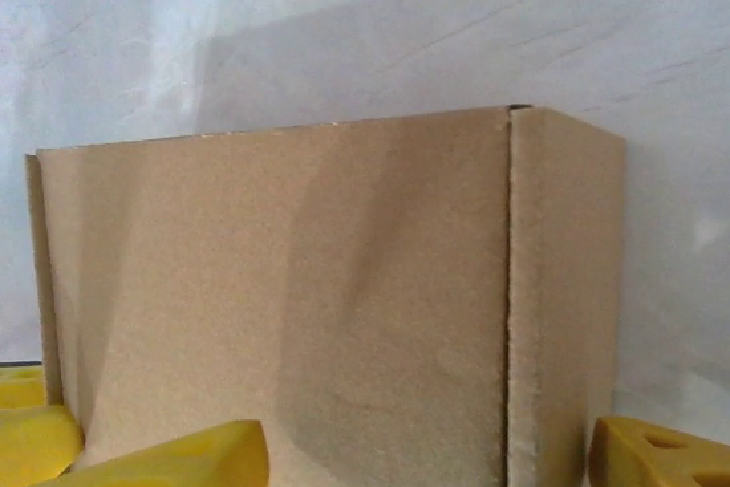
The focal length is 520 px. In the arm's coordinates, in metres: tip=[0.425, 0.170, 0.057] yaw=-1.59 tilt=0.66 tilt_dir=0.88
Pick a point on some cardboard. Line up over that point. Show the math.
Cardboard: at (388, 289)
Going straight down, the gripper lands at: (427, 447)
Error right in the picture ≈ -0.001 m
Error up in the picture ≈ 0.030 m
Picture right, in the arm's axes = (cos(yaw), sin(yaw)) = (cos(-1.59), sin(-1.59)) = (-0.019, -1.000)
Picture up, in the arm's axes = (-sin(yaw), cos(yaw)) = (1.000, -0.019)
Move = error right × picture right + error up × picture up = -0.001 × (-0.019, -1.000) + 0.030 × (1.000, -0.019) = (0.030, 0.000) m
Target = tip + move = (0.425, 0.170) + (0.030, 0.000) = (0.455, 0.170) m
Distance to move = √(0.030² + 0.000²) = 0.030 m
Lined up before moving (within 0.02 m)? 0.030 ≥ 0.02, so no
